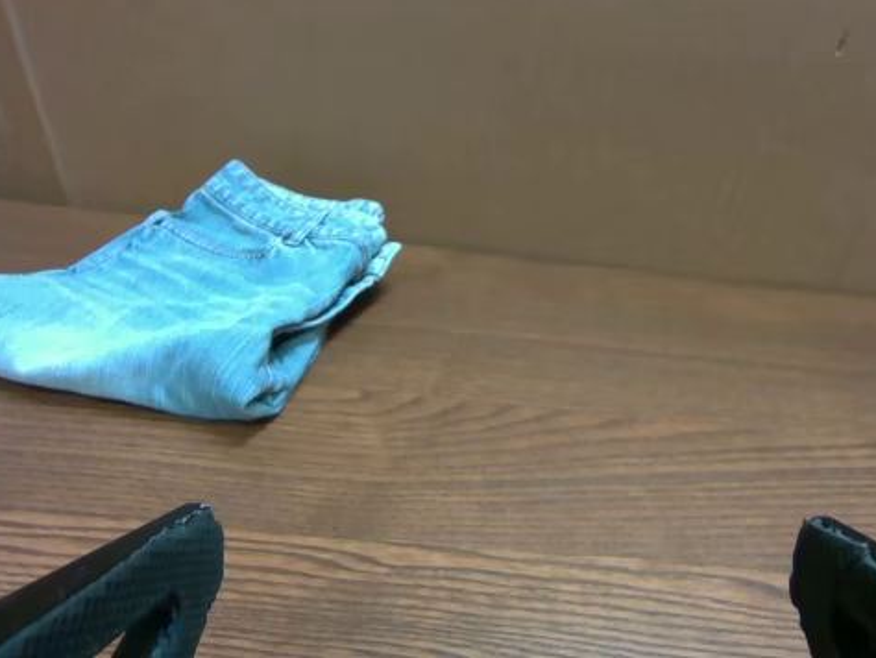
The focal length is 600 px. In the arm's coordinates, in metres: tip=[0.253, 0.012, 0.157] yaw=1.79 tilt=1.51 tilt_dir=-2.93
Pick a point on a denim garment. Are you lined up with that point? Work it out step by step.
Denim garment: pixel (174, 326)
Where the gripper would land if lowered straight down: below the picture
Error right in the picture ≈ -0.196 m
Error up in the picture ≈ 0.262 m
Picture right, in the arm's axes = (cos(yaw), sin(yaw)) = (cos(1.79), sin(1.79)) = (-0.217, 0.976)
Picture up, in the arm's axes = (-sin(yaw), cos(yaw)) = (-0.976, -0.217)
Move = error right * picture right + error up * picture up = -0.196 * (-0.217, 0.976) + 0.262 * (-0.976, -0.217) = (-0.213, -0.248) m
New position = tip + move = (0.253, 0.012) + (-0.213, -0.248) = (0.040, -0.236) m
Distance to move = sqrt((-0.213)^2 + (-0.248)^2) = 0.327 m
Lined up (within 0.02 m)? 0.327 >= 0.02, so no
